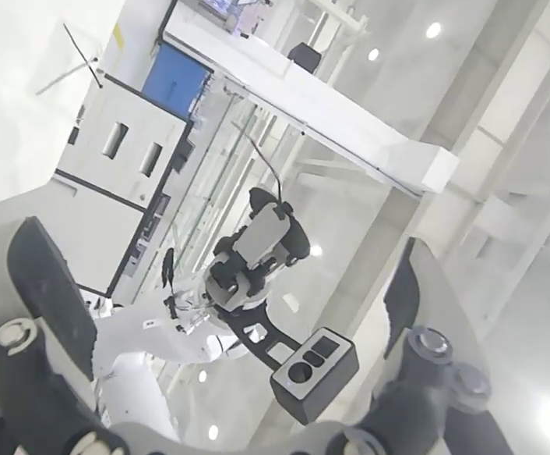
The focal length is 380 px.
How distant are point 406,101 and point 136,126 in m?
4.605

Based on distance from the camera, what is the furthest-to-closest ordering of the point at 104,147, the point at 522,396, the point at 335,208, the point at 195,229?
the point at 195,229 → the point at 335,208 → the point at 522,396 → the point at 104,147

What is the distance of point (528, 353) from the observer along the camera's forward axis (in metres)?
3.700

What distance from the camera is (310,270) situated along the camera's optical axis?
5316mm

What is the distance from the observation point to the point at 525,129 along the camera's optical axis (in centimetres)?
419.0

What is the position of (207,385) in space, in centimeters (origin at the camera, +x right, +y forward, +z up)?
(-111.7, 565.0, -257.5)

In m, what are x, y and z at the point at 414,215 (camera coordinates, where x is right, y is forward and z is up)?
(1.603, 4.349, 0.146)

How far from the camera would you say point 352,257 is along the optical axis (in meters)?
4.866

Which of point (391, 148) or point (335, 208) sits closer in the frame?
point (391, 148)

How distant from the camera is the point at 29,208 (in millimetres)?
1037

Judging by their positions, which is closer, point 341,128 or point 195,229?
point 341,128

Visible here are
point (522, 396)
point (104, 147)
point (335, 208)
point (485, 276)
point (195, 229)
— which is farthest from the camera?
point (195, 229)

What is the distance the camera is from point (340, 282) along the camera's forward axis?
498.5 centimetres

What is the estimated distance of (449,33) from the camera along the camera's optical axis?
4627 millimetres

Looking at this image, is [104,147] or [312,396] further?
[104,147]

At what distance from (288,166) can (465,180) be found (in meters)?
2.503

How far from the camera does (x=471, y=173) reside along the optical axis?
4312 mm

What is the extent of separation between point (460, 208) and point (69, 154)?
439.6 cm

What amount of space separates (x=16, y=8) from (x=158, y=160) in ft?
2.762

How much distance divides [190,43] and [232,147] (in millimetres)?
2097

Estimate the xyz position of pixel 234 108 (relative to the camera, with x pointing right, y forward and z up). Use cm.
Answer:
(-66.6, 553.3, 191.0)

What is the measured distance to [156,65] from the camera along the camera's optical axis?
3.985 m

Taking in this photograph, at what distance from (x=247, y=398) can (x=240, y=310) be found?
5222mm
